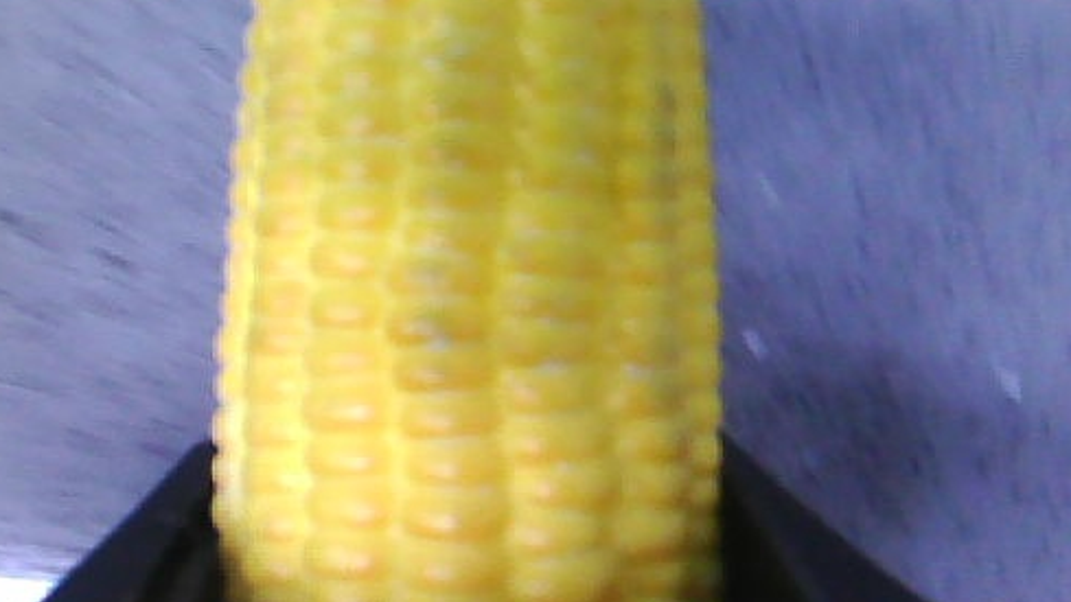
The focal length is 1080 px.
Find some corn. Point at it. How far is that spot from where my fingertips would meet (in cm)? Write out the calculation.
Where the fingertips would meet: at (465, 518), depth ≈ 11.7 cm
Corn: at (471, 412), depth ≈ 9.1 cm
Forward = object depth - fingertip depth = 9.1 - 11.7 = -2.6 cm
Right of the fingertips ≈ 0.0 cm
Down from the fingertips ≈ -1.6 cm
Distance = sqrt(forward^2 + right^2 + down^2) = sqrt((-2.6)^2 + 0.0^2 + (-1.6)^2) = 3.1 cm
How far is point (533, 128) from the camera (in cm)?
9.7
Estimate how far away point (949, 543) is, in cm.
20.1
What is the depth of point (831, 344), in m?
0.205
